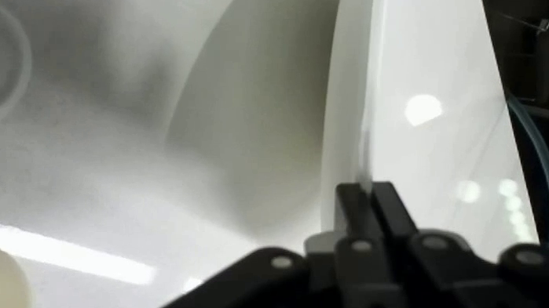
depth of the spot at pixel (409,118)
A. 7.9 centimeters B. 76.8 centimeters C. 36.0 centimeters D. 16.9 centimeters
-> C. 36.0 centimeters
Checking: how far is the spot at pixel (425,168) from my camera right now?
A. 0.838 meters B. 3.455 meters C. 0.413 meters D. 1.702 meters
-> C. 0.413 meters
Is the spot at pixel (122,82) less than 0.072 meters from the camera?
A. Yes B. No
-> B. No
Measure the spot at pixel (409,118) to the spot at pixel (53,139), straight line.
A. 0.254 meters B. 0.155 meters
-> A. 0.254 meters
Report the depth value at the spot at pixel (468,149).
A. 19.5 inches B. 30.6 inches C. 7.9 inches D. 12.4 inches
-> A. 19.5 inches
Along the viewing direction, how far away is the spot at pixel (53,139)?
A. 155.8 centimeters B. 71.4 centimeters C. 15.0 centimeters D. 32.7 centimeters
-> C. 15.0 centimeters
